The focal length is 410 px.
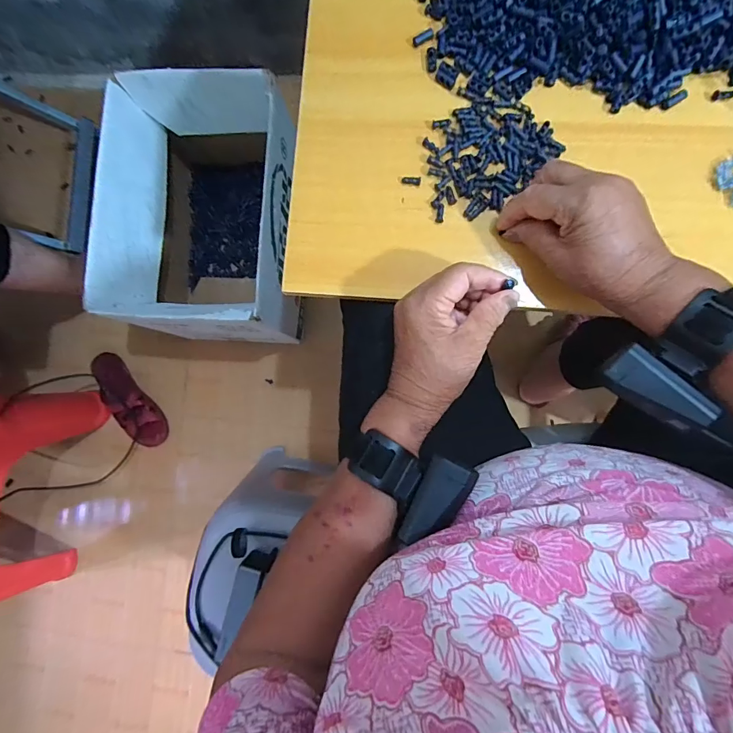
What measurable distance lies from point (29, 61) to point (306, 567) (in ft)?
4.414

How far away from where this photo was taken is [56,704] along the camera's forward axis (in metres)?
0.893

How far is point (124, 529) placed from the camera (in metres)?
0.914

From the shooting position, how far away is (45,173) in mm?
1020

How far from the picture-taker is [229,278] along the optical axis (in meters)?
0.893

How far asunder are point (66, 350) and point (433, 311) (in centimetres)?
105.1

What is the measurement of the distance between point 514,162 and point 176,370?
81.9cm

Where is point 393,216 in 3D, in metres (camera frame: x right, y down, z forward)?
(0.025, -0.134, 0.372)

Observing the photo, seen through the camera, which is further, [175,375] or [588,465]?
[175,375]

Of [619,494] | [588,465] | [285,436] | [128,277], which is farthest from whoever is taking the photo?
[285,436]

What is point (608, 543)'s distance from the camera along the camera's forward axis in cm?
22.1

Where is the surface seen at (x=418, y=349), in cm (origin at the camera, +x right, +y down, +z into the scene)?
(3.9, -1.3, 31.0)

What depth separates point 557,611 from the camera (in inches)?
7.78

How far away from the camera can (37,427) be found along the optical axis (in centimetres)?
76.1

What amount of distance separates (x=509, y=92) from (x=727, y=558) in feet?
1.224

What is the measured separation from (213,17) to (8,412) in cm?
82.2

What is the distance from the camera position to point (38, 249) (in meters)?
0.746

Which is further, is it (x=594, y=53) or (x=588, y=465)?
(x=594, y=53)

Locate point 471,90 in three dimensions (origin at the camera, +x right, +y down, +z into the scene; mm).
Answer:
(92, -244, 366)

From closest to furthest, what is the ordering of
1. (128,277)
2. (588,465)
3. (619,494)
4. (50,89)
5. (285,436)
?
(619,494) < (588,465) < (128,277) < (285,436) < (50,89)

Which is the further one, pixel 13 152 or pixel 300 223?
pixel 13 152

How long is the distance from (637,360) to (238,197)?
0.853m

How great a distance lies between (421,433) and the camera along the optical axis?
316 mm
